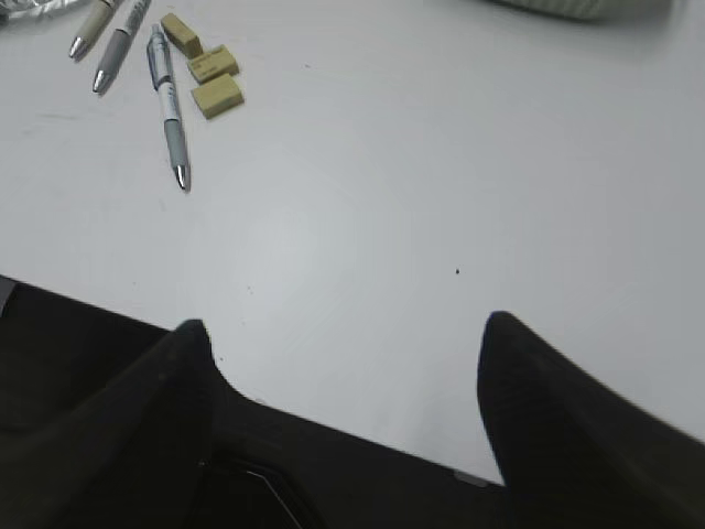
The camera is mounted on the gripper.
the surface at (506, 82) vs the surface at (193, 315) closest = the surface at (193, 315)
Euclidean distance the surface at (380, 433) to the surface at (391, 446) = 1 centimeter
deeper of the surface at (391, 446) and the surface at (326, 237) = the surface at (326, 237)
the surface at (551, 213) distance from viewpoint = 36 centimeters
